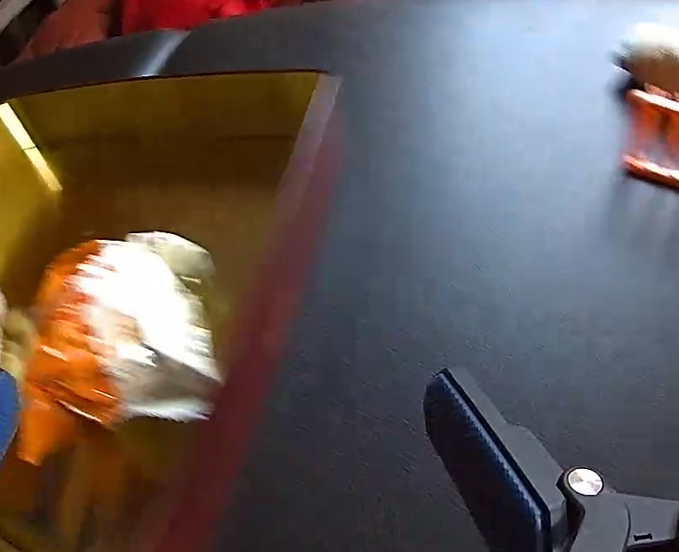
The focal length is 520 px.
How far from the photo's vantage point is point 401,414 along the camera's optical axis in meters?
0.210

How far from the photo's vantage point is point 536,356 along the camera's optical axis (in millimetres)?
214

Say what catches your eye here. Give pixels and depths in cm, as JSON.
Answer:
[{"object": "orange packet", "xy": [70, 346], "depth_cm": 16.6}]

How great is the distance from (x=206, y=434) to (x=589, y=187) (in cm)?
23.1

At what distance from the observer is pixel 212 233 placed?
0.280 metres

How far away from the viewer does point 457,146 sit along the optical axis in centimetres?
29.8

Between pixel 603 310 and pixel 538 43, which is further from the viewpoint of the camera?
pixel 538 43

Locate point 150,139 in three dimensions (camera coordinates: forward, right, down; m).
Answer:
(0.337, -0.132, -0.096)

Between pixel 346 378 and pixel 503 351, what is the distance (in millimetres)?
70

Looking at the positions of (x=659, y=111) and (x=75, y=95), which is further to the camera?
(x=75, y=95)

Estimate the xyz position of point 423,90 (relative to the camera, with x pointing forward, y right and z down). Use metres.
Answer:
(0.334, 0.061, -0.123)

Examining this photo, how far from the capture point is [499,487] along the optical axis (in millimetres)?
84

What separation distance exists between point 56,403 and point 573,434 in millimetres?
205

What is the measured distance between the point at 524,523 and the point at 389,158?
9.82 inches

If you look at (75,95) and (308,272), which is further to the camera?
(75,95)

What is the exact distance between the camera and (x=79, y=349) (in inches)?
6.56

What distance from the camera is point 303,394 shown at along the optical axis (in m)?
0.221

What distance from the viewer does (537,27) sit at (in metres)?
0.361
